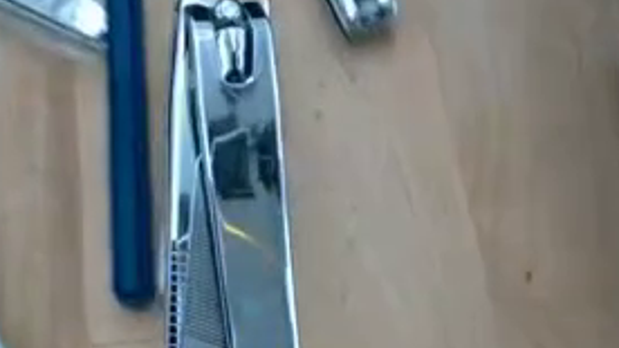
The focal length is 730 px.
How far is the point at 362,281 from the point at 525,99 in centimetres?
5.9

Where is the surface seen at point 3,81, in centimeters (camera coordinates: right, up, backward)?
(-8.4, 2.6, -19.2)

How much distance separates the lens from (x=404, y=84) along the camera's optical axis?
191 mm

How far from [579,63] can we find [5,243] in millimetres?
146

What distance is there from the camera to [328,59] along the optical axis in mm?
194

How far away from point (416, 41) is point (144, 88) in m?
0.069

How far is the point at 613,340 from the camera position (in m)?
0.165

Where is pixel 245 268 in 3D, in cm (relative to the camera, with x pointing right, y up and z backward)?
(-0.9, -1.2, -9.5)

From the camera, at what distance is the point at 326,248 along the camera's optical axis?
0.569 feet

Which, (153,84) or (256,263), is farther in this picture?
(153,84)

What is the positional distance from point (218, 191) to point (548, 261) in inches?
3.92

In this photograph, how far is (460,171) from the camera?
18.1cm

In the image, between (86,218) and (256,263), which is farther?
(86,218)

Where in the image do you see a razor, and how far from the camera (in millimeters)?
(135, 102), 181 millimeters

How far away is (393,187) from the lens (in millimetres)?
179

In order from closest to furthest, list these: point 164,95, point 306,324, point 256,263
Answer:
point 256,263 < point 306,324 < point 164,95

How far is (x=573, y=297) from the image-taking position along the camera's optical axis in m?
0.169

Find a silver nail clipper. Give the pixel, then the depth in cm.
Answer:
(227, 223), 9.6 cm

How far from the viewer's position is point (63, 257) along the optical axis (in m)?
0.171
